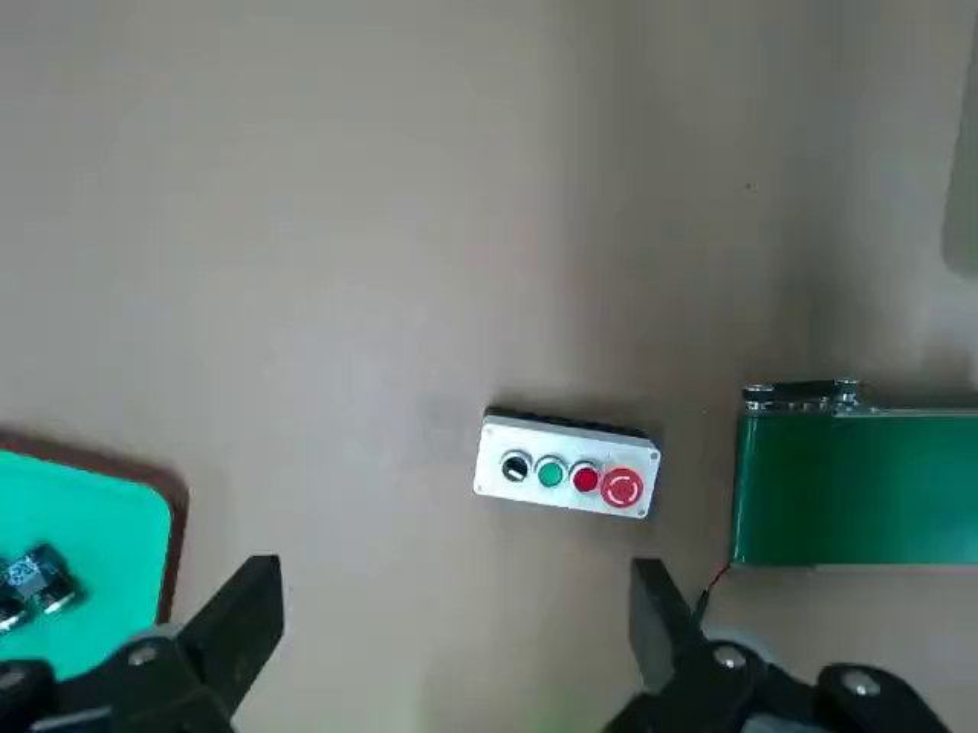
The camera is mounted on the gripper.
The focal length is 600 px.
Input: how wide is the red button @ (622, 487), more than 1 in? Answer yes or no.
Output: Yes
